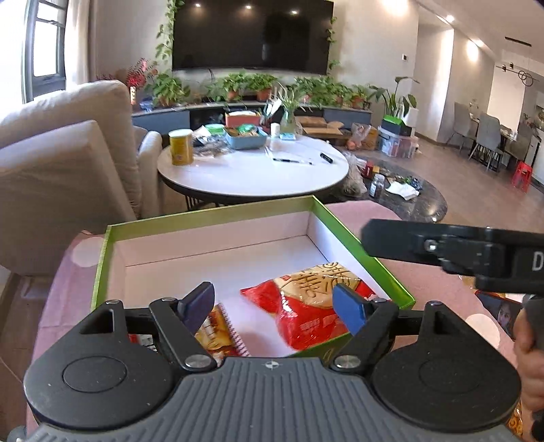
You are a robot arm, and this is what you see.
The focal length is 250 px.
What distance is the spot at pixel (253, 163) from the camera at in cm? Answer: 87.0 centimeters
What distance is the spot at pixel (179, 336) from the camera at in cm? Answer: 7.2 centimeters
Quick one: depth of the spot at pixel (463, 310) in cm? Answer: 25.9 centimeters
Report the depth value at the spot at pixel (443, 136). Answer in cm. Answer: 344.1 centimeters
How far off is the spot at pixel (63, 216) from whoever took this picture in cm? Answer: 39.2 centimeters
